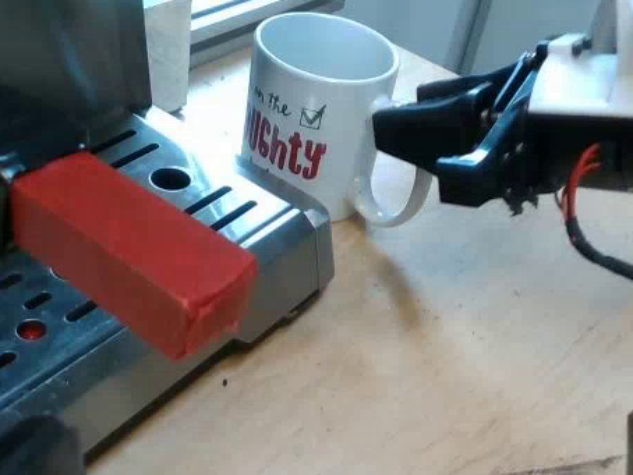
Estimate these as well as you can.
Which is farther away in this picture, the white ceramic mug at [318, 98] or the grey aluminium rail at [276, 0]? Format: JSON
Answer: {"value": "grey aluminium rail"}
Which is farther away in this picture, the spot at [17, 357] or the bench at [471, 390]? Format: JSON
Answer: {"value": "bench at [471, 390]"}
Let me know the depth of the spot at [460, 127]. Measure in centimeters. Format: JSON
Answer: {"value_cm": 41}
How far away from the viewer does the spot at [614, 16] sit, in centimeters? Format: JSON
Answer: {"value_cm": 36}
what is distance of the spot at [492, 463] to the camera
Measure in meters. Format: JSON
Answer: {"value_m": 0.38}
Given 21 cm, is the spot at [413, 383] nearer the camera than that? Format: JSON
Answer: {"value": false}
